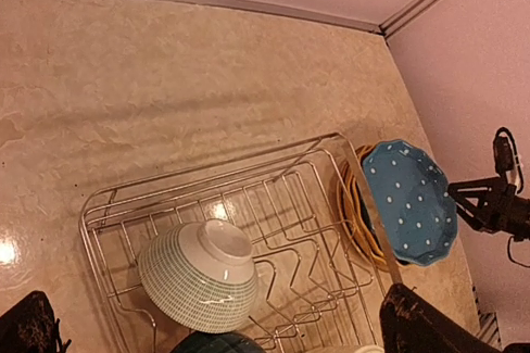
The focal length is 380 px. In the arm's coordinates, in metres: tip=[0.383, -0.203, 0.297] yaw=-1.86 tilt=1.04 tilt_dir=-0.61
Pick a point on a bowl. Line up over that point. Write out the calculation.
Bowl: pixel (197, 272)
Spot straight below the gripper: (72, 308)
Offset right in the image ~ 0.077 m
Offset up in the image ~ 0.033 m
Image right, in the arm's axes = (cos(yaw), sin(yaw)) = (cos(-1.86), sin(-1.86)) = (-0.285, -0.958)
Image up, in the arm's axes = (-sin(yaw), cos(yaw)) = (0.958, -0.285)
Move = offset right * image right + offset up * image up = 0.077 * (-0.285, -0.958) + 0.033 * (0.958, -0.285) = (0.010, -0.083) m
Target = tip + move = (0.383, -0.203) + (0.010, -0.083) = (0.393, -0.286) m
Distance to move = sqrt(0.010**2 + (-0.083)**2) = 0.084 m
Already lined up (within 0.02 m)? 0.084 >= 0.02, so no
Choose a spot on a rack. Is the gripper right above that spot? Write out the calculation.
Rack: pixel (323, 291)
Spot straight below the gripper: (72, 308)
Offset right in the image ~ 0.308 m
Offset up in the image ~ 0.023 m
Image right, in the arm's axes = (cos(yaw), sin(yaw)) = (cos(-1.86), sin(-1.86)) = (-0.285, -0.958)
Image up, in the arm's axes = (-sin(yaw), cos(yaw)) = (0.958, -0.285)
Move = offset right * image right + offset up * image up = 0.308 * (-0.285, -0.958) + 0.023 * (0.958, -0.285) = (-0.066, -0.302) m
Target = tip + move = (0.383, -0.203) + (-0.066, -0.302) = (0.317, -0.505) m
Distance to move = sqrt((-0.066)**2 + (-0.302)**2) = 0.309 m
Lined up (within 0.02 m)? 0.309 >= 0.02, so no
